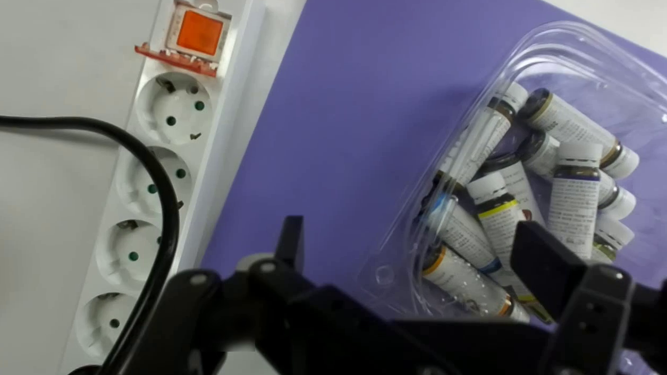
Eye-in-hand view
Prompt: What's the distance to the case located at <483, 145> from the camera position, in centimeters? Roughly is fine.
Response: Roughly 24 centimeters.

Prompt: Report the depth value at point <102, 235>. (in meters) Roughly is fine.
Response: Roughly 0.22 meters.

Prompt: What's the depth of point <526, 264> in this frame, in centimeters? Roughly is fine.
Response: Roughly 15 centimeters.

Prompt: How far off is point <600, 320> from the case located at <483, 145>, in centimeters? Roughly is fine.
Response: Roughly 17 centimeters.

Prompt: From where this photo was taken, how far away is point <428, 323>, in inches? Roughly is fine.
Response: Roughly 4 inches.

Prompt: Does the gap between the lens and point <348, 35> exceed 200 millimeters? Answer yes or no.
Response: Yes.

